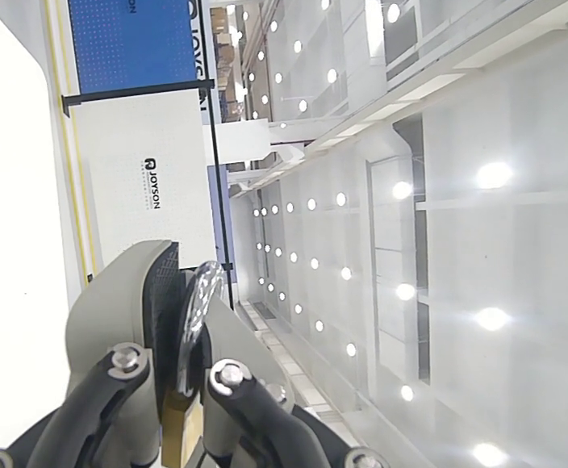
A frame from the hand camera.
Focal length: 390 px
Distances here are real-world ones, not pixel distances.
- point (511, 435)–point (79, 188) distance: 6.60 metres.
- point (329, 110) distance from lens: 8.09 metres.
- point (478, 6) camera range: 4.99 metres.
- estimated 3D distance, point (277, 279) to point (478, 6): 7.33 metres.
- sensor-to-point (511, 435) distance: 5.90 metres.
